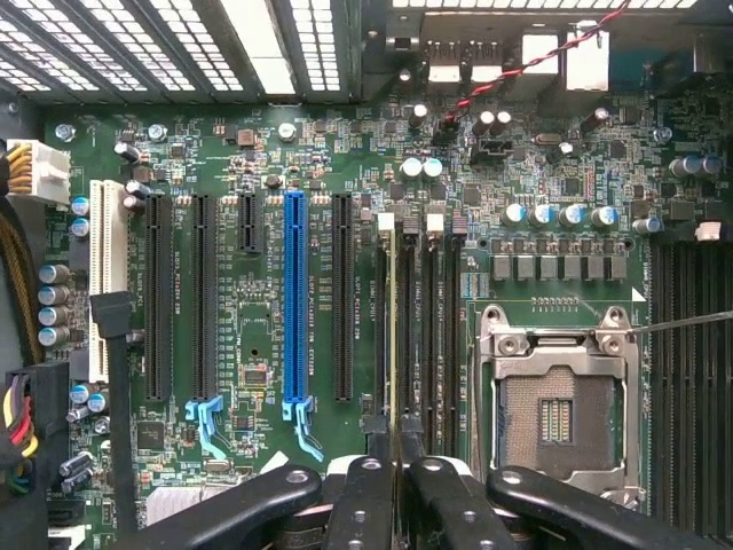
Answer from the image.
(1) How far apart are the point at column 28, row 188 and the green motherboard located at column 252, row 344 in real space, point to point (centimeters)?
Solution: 11.0 centimeters
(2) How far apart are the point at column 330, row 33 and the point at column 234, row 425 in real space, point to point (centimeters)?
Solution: 16.4 centimeters
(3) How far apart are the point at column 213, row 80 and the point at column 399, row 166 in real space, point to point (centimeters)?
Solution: 8.6 centimeters
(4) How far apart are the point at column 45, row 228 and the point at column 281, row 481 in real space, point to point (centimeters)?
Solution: 17.8 centimeters
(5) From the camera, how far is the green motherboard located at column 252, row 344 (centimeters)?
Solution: 20.4 centimeters
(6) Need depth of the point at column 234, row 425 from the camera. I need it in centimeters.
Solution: 20.3 centimeters
